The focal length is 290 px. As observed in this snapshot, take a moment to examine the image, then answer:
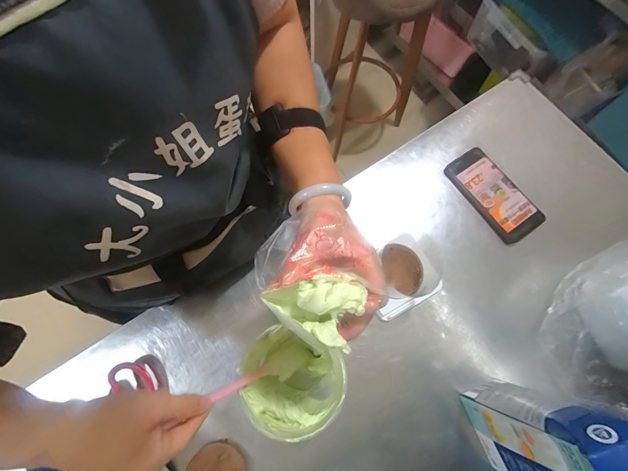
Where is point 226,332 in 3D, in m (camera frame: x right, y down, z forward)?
(-0.125, 0.139, 0.419)

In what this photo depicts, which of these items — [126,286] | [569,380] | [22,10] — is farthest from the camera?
[569,380]

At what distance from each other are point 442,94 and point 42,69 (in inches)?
60.83

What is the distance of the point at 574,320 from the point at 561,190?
8.80 inches

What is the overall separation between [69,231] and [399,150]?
0.473 metres

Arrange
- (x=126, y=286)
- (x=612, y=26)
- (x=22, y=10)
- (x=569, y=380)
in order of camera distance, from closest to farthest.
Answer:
(x=22, y=10) → (x=126, y=286) → (x=569, y=380) → (x=612, y=26)

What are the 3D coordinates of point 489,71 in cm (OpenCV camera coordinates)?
(64.5, -60.3, 107.6)

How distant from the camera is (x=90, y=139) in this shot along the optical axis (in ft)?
0.553

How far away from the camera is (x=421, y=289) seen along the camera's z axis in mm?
418

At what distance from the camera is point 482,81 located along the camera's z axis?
1121 millimetres

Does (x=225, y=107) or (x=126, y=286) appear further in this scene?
(x=126, y=286)

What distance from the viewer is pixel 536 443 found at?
28.3cm

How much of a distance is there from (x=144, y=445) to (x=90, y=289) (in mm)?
180

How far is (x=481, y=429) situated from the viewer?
1.206 ft

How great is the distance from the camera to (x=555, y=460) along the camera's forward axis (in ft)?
0.877

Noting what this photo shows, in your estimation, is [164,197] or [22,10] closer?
[22,10]

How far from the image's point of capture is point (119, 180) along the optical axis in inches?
7.57

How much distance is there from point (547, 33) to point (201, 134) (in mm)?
1254

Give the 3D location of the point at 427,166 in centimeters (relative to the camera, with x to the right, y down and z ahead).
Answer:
(19.4, -11.8, 50.1)

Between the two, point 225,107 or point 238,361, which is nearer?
point 225,107

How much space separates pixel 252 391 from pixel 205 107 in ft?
1.014

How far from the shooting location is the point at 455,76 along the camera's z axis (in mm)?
1265

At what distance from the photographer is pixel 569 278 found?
1.336 ft
